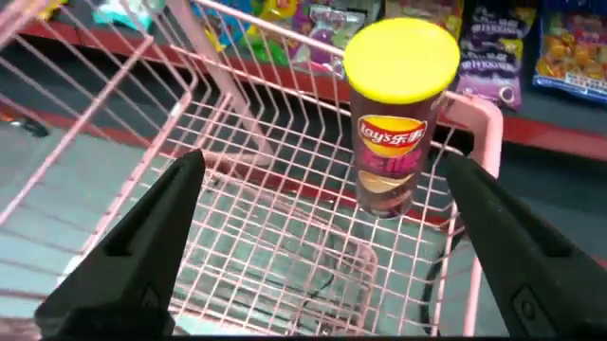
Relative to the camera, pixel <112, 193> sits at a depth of 103.7 cm.
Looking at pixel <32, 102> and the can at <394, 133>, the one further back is pixel <32, 102>.
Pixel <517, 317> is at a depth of 8.6 cm.
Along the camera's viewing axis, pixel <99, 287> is 7.0 cm out.
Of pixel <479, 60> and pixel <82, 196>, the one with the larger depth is pixel <82, 196>.
